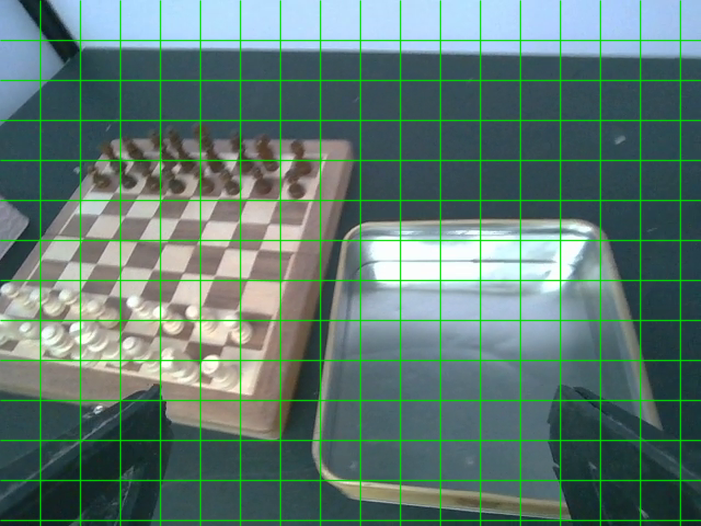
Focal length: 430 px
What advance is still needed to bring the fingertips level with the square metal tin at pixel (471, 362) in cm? Around 17.8 centimetres.
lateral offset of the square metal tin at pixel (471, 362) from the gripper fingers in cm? Right: 8.5 centimetres.
